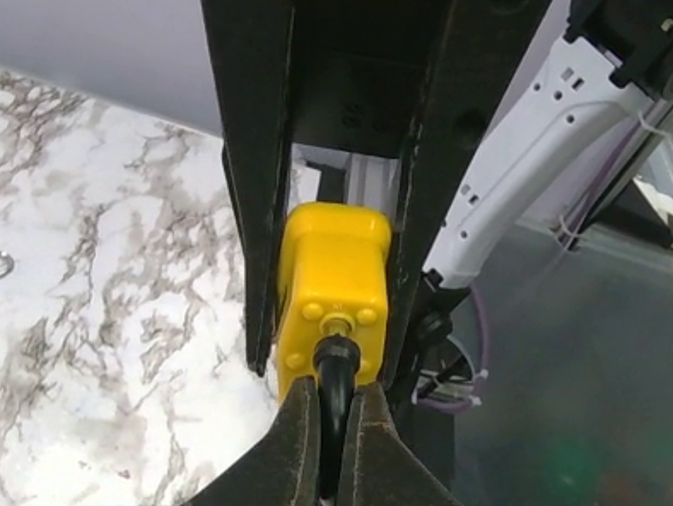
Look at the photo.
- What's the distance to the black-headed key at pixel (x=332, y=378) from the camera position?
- 5.5 inches
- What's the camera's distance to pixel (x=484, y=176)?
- 19.2 inches
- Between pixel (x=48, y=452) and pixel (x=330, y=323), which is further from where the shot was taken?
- pixel (x=48, y=452)
